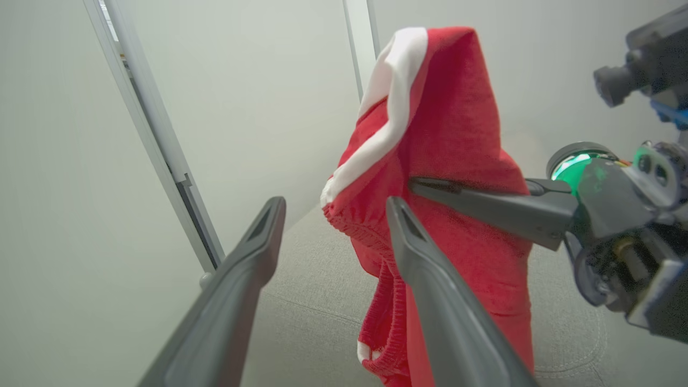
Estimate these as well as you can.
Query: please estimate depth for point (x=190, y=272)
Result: 65.5 cm
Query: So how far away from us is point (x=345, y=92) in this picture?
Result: 132.1 cm
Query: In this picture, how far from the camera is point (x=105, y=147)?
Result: 50.2 cm
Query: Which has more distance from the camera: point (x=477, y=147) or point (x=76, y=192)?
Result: point (x=76, y=192)
